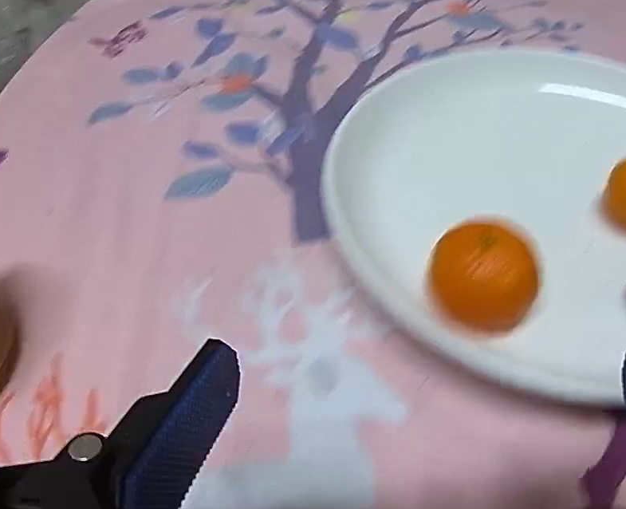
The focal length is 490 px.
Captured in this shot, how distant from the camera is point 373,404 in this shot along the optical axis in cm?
18.8

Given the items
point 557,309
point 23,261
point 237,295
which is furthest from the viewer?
point 23,261

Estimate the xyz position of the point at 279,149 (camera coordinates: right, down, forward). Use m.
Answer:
(-0.022, -0.064, 0.302)

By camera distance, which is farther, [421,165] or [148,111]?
[148,111]

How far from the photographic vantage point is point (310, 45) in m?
0.391

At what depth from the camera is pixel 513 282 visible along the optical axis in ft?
0.563

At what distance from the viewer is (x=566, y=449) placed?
159 millimetres

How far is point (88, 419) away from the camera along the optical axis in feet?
0.645

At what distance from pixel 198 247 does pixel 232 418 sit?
9.8 centimetres

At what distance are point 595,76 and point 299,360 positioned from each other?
0.266m

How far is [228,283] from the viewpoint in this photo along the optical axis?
0.239m

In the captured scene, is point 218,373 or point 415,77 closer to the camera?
point 218,373

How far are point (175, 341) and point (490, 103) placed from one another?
0.774 feet

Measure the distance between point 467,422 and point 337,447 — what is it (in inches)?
2.01

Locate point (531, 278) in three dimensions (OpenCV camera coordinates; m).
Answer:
(0.082, 0.010, 0.174)

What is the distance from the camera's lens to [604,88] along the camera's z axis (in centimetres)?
27.6

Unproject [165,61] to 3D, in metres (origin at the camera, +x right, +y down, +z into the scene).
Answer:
(-0.142, -0.168, 0.410)

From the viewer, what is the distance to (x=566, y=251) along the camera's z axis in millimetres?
216

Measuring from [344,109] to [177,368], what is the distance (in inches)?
7.98

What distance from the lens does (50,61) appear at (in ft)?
1.474

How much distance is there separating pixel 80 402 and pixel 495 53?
321 millimetres

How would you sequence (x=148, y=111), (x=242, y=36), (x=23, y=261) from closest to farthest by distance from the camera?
(x=23, y=261), (x=148, y=111), (x=242, y=36)

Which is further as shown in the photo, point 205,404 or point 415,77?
point 415,77
